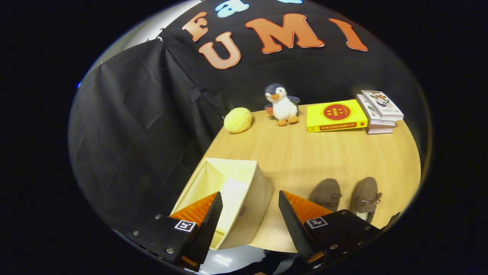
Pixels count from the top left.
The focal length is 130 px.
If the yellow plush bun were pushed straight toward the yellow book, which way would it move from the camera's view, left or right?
right

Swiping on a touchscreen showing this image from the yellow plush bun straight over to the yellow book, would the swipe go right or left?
right

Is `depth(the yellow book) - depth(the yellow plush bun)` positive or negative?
negative

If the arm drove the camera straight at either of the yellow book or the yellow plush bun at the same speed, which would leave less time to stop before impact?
the yellow book

